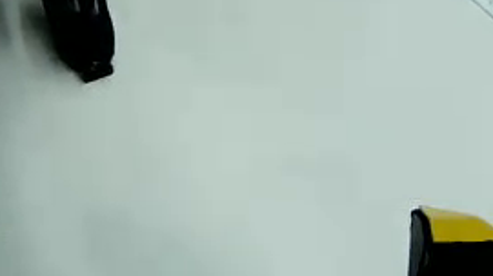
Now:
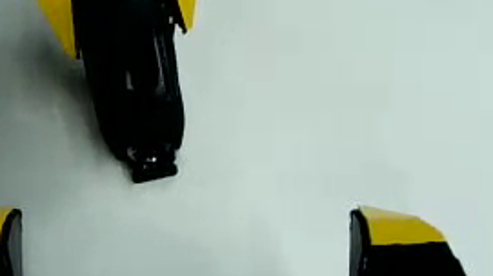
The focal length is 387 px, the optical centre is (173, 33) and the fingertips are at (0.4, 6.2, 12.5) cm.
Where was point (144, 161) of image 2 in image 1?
[90, 65]
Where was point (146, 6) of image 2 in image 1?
out of view
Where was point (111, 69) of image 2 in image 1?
out of view
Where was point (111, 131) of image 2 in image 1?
[64, 45]
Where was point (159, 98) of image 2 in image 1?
[96, 17]
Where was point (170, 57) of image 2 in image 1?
out of view
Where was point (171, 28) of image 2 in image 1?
out of view
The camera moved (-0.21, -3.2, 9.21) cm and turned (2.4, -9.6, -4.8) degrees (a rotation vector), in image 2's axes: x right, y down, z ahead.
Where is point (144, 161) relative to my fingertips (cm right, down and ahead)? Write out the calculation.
In image 1: (90, 65)
Lens distortion: small
With the camera's turn undone = (90, 65) rotated by (-2.4, 9.6, 4.8) degrees = (153, 76)
Shift in y = 76 − 161 = -85 px
Pixels from centre = 76 − 33 = 43 px
Depth = (focal length × move down − pixels from centre × move ahead) / shift = (387 × (-3.2) − 43 × 9.21) / (-85) = (-1238.4 − 396.03) / (-85) = -1634.43 / (-85) = 19.2 cm
Right of the camera ≈ -1.5 cm
Down from the camera ≈ 6.6 cm
Offset = (right, down, depth) − fingertips = (-1.5, 6.6, 19.2) − (0.4, 6.2, 12.5) = (-1.9, 0.4, 6.7) cm
Between the fingers? no
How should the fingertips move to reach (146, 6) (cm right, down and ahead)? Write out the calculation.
In image 1: out of view, so can't triangulate
Depth by eye ≈ 16.9 cm
Right of the camera = (x − centre x) × depth / focal length = (146 − 173) × 16.9 / 387 = -1.2 cm
Down from the camera = (y − centre y) × depth / focal length = (6 − 33) × 16.9 / 387 = -1.2 cm
Offset = (right, down, depth) − fingertips = (-1.2, -1.2, 16.9) − (0.4, 6.2, 12.5) = (-1.6, -7.4, 4.4) cm
Between the fingers? no
